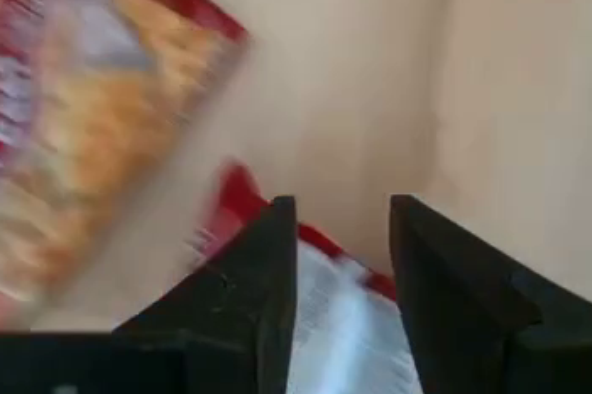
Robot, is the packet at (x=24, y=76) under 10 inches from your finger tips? yes
